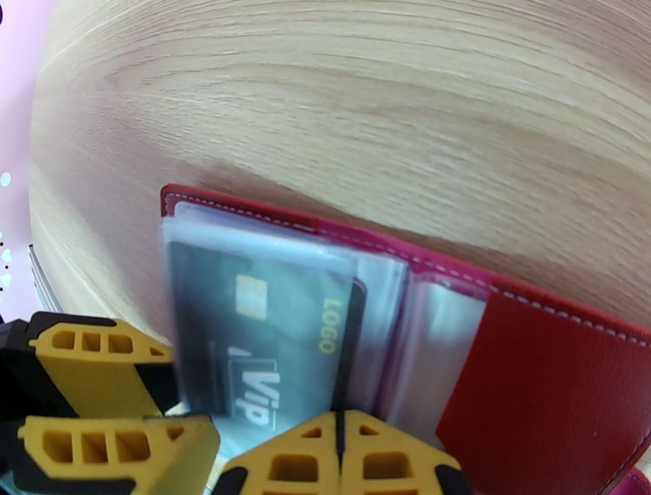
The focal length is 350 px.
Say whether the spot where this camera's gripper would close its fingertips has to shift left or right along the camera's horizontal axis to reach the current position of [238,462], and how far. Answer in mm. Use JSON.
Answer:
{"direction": "left", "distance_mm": 24}

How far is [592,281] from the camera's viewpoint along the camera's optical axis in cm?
5.5

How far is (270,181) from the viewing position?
8.8cm

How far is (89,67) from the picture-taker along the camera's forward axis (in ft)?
0.458

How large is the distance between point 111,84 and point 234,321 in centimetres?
14.0

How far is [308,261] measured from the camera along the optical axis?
0.077 meters

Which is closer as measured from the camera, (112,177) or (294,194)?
(294,194)

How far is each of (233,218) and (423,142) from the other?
52 mm

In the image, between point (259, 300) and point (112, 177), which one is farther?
point (112, 177)

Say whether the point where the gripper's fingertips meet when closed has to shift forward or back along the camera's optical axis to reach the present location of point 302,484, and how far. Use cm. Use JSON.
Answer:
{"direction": "back", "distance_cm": 3.3}

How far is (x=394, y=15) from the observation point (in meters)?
0.061

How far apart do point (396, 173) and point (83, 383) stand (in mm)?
122

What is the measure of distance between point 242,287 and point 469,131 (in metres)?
0.065

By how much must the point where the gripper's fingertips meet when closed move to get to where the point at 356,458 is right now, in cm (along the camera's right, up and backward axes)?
(0.2, 0.4, 2.5)

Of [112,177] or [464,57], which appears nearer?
[464,57]

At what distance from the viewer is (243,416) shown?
101mm

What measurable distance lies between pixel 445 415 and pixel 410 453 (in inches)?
0.55

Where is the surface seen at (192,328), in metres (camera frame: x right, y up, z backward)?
(-0.045, -0.022, -0.097)

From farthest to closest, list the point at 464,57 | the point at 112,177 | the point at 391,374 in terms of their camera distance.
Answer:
1. the point at 112,177
2. the point at 391,374
3. the point at 464,57

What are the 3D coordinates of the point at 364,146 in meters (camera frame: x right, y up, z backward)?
(0.006, 0.024, -0.073)

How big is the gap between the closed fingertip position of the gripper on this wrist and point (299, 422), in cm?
1.4

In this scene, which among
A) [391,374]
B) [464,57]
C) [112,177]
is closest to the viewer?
[464,57]

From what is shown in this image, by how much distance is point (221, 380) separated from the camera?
3.91 inches

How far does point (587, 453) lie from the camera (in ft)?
0.181

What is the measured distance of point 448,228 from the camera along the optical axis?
6.9cm

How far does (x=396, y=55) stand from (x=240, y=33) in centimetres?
5.0

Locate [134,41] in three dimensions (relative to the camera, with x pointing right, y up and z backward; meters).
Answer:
(-0.093, 0.098, -0.110)
